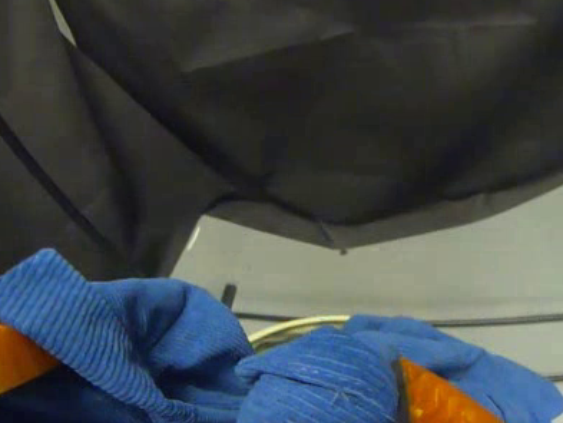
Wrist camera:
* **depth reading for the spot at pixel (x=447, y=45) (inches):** 32.5
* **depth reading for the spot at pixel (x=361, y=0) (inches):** 31.4
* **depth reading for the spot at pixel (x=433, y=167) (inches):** 42.7
